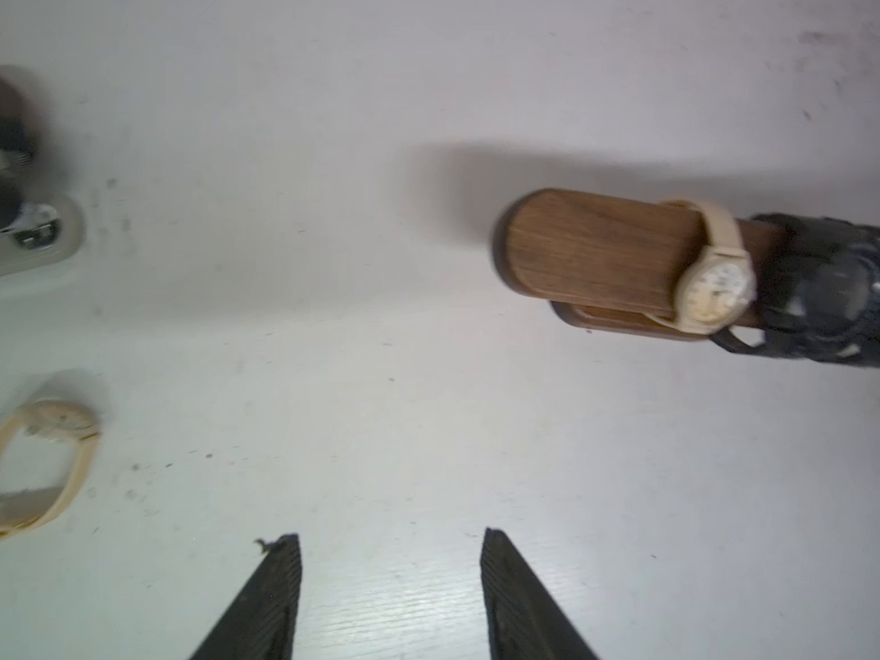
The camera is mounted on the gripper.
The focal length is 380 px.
I need the offset from my fingertips to the cream-strapped watch @ (x=716, y=285) along my own left/right, up/down and forward/back axes. Answer in centimetres.
Answer:
right: 14.7 / up: 2.9 / forward: 10.2
